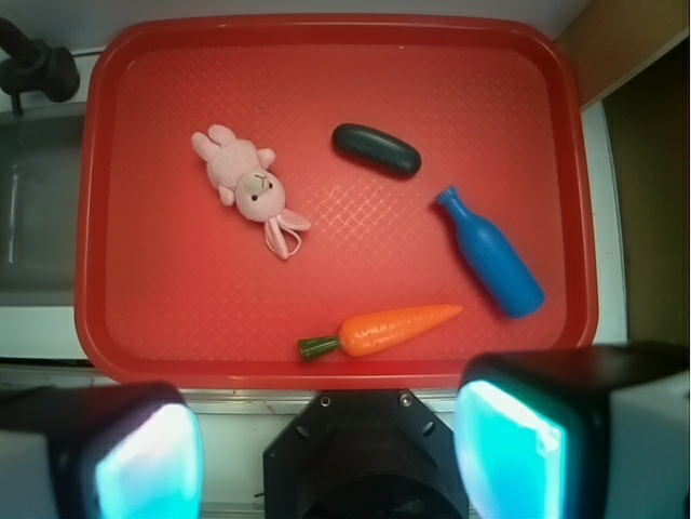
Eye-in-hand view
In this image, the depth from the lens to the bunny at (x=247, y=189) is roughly twenty-five centimetres.
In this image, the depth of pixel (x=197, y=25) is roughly twenty-eight centimetres.
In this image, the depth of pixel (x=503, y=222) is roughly twenty-eight centimetres.
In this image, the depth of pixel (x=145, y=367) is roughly twenty-six centimetres.
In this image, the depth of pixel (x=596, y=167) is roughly twenty-nine centimetres.
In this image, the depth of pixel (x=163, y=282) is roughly twenty-seven centimetres.
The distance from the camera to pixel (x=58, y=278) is twenty-eight centimetres.
